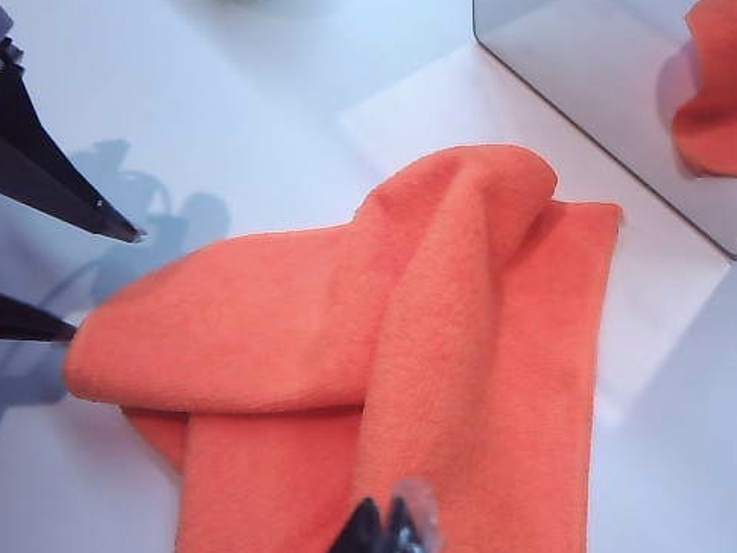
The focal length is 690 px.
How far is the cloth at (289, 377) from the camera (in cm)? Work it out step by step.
True size ≈ 20.8 cm
Endpoints: (66, 377), (593, 377)
Size in pixels = 593 − 66 = 527 px
Distance from the camera = focal length × true size / size in pixels = 690 × 20.8 / 527 = 27.2 cm
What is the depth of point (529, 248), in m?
0.317
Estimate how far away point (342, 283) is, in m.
0.298
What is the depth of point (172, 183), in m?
0.374
